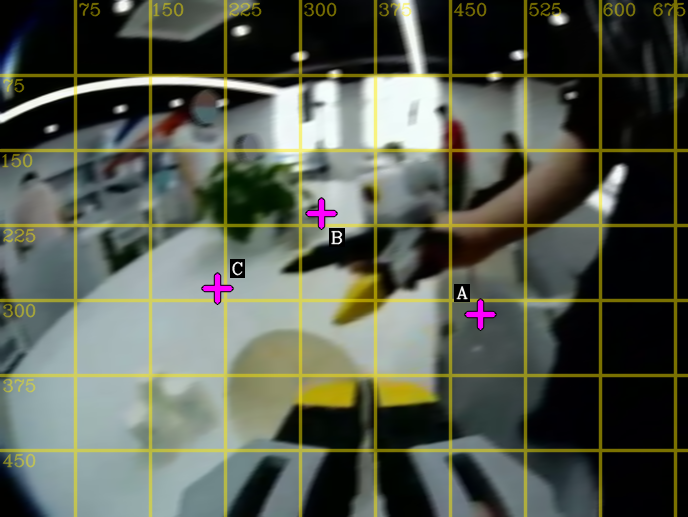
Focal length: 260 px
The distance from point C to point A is 63.1 cm.
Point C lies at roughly 65.3 cm from the camera.
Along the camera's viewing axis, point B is 91.7 cm out.
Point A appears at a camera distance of 34.9 cm.
